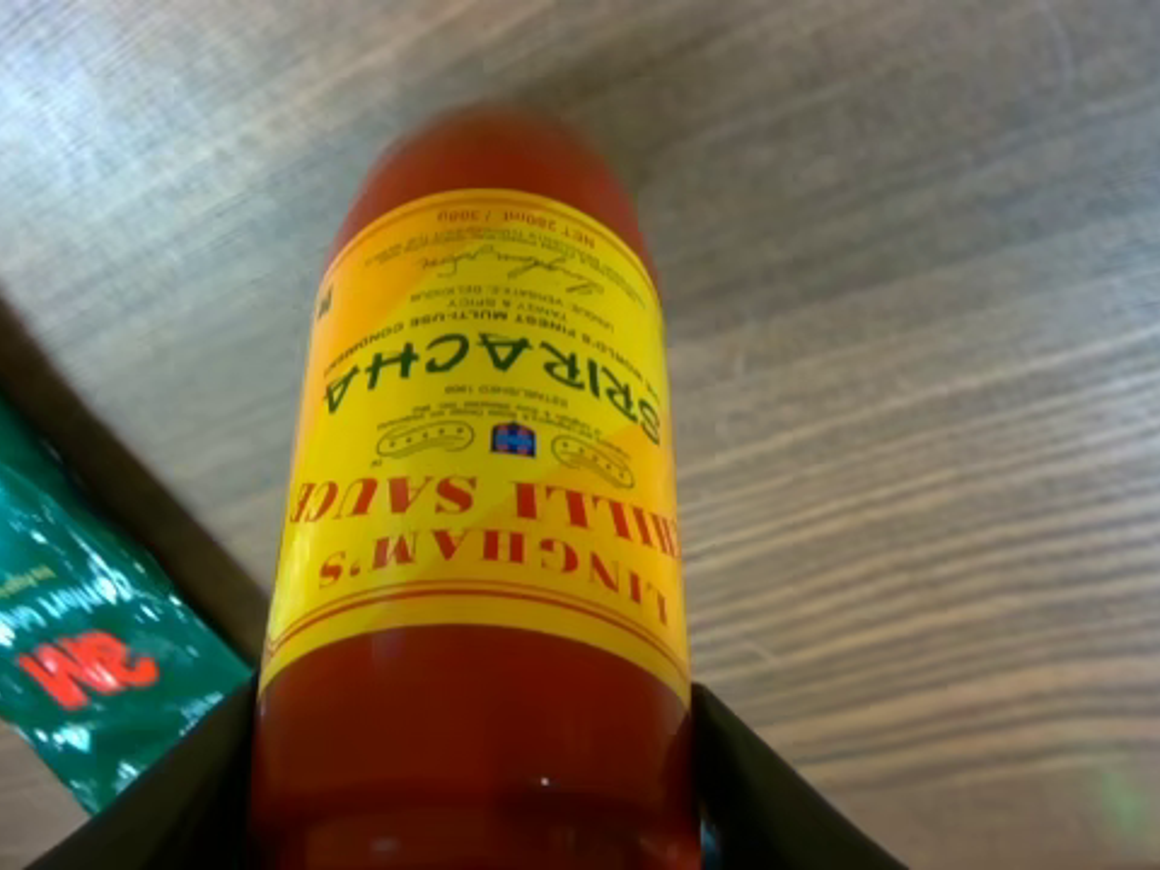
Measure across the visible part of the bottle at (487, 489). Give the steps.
Real span ~ 4.7 cm
Endpoints: (291, 489), (673, 489)
Span in pixels = 673 - 291 = 382 px
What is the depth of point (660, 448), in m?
0.101
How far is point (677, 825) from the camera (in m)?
0.074
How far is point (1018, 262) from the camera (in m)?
0.176
